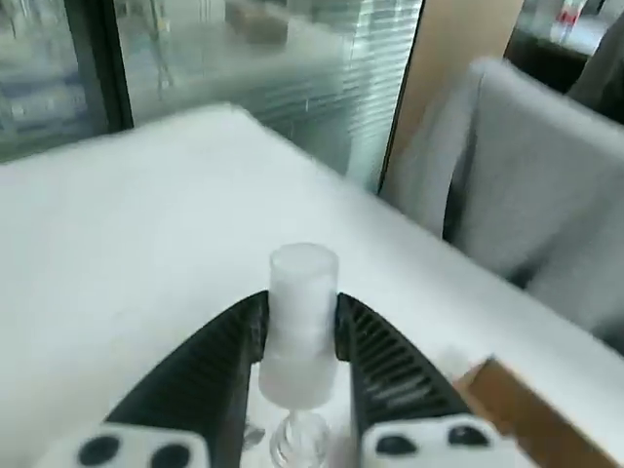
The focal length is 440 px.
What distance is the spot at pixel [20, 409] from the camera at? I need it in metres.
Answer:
0.338 metres
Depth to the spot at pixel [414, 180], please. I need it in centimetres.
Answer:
51.5 centimetres
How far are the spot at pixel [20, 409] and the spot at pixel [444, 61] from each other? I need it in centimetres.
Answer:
91.0 centimetres
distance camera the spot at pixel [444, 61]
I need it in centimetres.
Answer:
92.2 centimetres
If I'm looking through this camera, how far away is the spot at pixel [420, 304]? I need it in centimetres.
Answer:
45.1 centimetres
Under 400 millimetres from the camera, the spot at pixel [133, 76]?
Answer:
No
